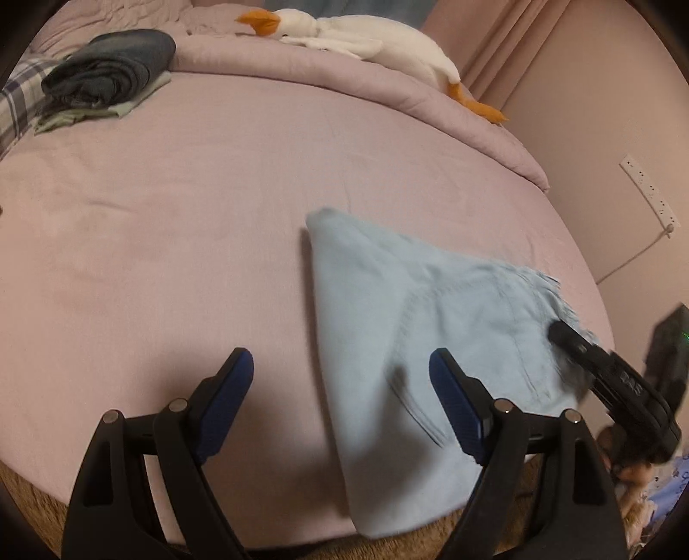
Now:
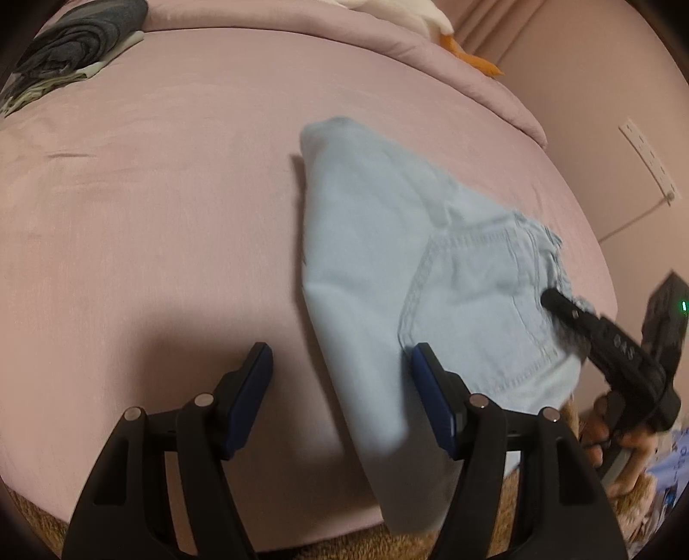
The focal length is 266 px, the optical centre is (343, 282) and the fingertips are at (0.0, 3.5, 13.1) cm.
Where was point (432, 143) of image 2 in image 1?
[431, 209]
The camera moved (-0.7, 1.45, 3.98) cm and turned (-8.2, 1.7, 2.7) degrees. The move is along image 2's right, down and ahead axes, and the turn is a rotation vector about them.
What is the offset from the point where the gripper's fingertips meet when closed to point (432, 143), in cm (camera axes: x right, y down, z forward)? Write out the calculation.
Same point in image 1: (431, 209)
Lens distortion: too large to triangulate
Depth by eye: about 26.1 cm
Right of the camera: about 10.0 cm
Down from the camera: about -15.8 cm
From the fingertips = (right, down, depth) - fingertips = (10.0, -15.8, 26.1) - (0.0, 3.5, 13.1) = (10.0, -19.3, 13.0) cm
Between the fingers? no
